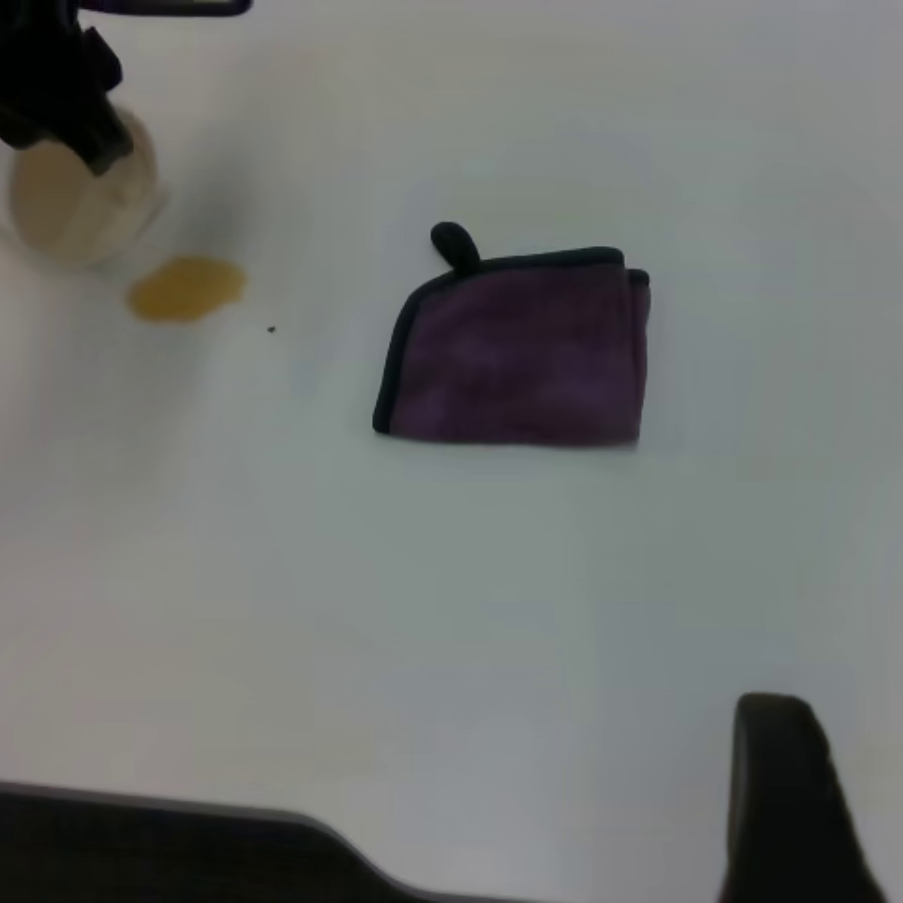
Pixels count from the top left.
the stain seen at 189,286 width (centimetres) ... 5.7
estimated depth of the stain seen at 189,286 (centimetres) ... 61.1
